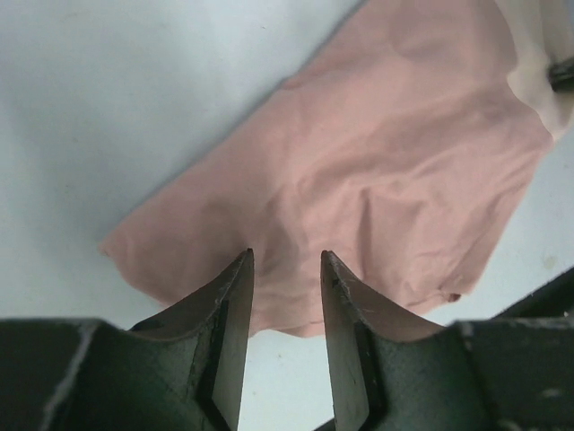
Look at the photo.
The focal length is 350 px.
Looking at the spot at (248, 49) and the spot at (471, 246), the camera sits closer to the spot at (248, 49).
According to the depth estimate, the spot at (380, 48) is 166 mm from the camera.
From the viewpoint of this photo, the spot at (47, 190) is 133 mm away.
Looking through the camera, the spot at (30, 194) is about 131 mm away.
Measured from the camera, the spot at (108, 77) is 134 mm away.
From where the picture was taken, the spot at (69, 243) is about 138 mm away.
